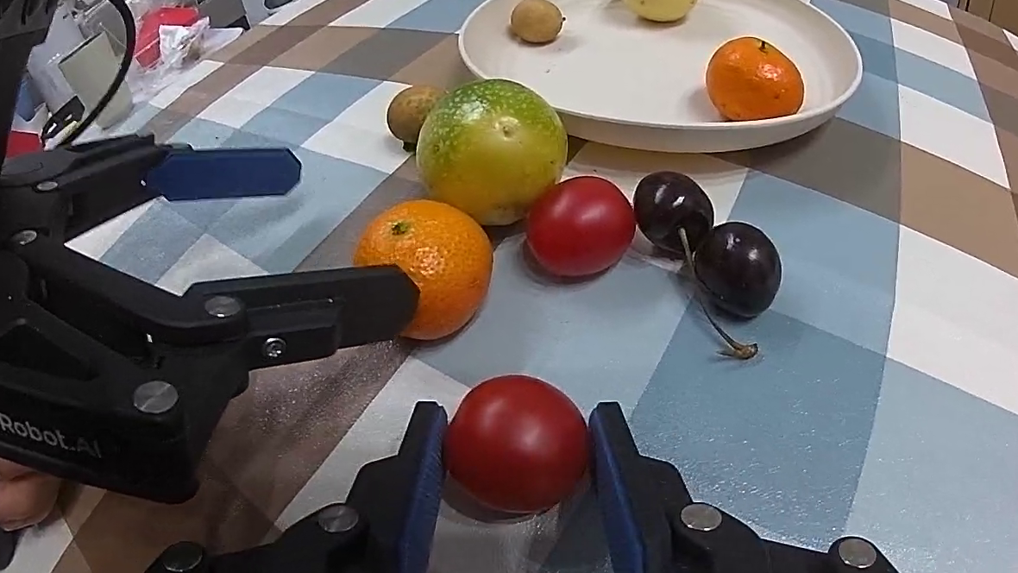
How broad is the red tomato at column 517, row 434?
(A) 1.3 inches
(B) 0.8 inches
A
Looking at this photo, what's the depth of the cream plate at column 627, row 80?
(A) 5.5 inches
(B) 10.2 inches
B
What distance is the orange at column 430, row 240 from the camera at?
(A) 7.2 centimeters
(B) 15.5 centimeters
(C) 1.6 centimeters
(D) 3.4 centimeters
B
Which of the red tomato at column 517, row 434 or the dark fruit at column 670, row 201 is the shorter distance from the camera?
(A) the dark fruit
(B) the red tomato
B
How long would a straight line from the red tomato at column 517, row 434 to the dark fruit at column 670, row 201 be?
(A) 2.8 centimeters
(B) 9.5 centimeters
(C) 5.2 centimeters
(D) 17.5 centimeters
B
